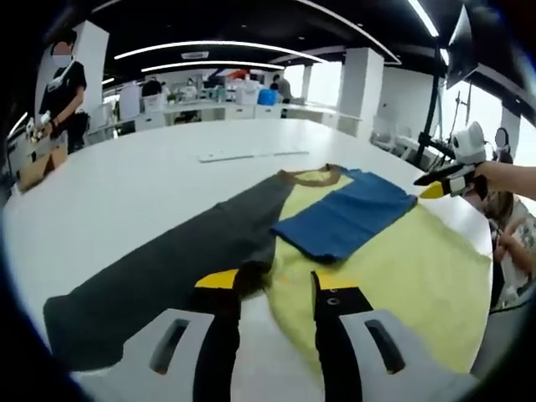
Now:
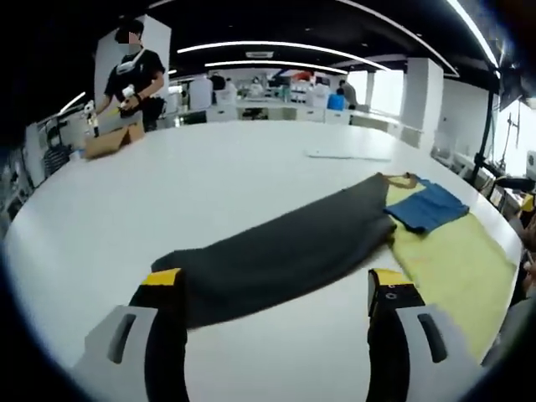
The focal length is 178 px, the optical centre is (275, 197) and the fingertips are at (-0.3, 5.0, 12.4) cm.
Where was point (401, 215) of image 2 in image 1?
[298, 235]
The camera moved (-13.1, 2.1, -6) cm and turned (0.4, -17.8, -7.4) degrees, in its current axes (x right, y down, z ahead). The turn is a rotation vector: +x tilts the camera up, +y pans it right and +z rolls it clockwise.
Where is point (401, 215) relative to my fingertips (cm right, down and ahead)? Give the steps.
In image 1: (298, 235)
Lens distortion: too large to triangulate
Depth ≈ 24.0 cm
Right of the camera ≈ 21.0 cm
Down from the camera ≈ 3.1 cm
From the fingertips = (right, down, depth) − fingertips = (21.0, 3.1, 24.0) − (-0.3, 5.0, 12.4) = (21.3, -1.9, 11.6) cm
Between the fingers? no
